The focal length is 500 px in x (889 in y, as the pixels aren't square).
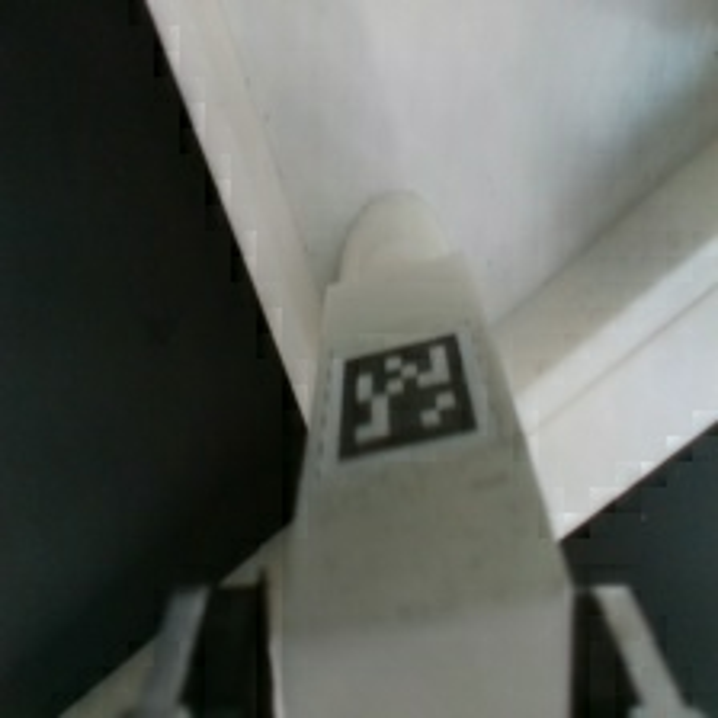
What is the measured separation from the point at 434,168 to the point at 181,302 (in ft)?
0.250

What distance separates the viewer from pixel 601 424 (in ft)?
0.424

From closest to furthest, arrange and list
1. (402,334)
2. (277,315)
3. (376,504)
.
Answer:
(376,504), (402,334), (277,315)

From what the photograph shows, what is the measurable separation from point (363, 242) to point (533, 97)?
0.167 ft

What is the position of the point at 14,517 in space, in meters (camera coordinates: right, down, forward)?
(-0.113, 0.030, 0.164)

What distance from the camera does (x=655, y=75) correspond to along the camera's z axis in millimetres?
136

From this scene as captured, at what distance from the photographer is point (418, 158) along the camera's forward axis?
5.50 inches

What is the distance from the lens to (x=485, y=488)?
6.7 centimetres

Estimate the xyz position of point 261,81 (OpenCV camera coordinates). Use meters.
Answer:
(-0.027, -0.040, 0.134)

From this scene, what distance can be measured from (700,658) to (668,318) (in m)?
0.104

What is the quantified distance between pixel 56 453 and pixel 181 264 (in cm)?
5.6

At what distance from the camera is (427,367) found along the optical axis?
8.8 cm

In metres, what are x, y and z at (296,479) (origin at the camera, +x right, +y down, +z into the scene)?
(-0.022, 0.023, 0.163)

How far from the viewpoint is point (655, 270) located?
12.5 centimetres

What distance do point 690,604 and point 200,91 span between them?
18.5cm

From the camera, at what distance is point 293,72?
0.134 meters

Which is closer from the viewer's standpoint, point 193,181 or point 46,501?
point 193,181

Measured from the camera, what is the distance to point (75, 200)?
0.141m

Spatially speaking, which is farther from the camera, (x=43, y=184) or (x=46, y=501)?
(x=46, y=501)

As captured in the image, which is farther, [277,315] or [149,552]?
[149,552]

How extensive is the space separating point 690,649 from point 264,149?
0.178 metres

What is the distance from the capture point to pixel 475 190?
142mm

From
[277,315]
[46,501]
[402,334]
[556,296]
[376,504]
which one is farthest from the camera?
[46,501]
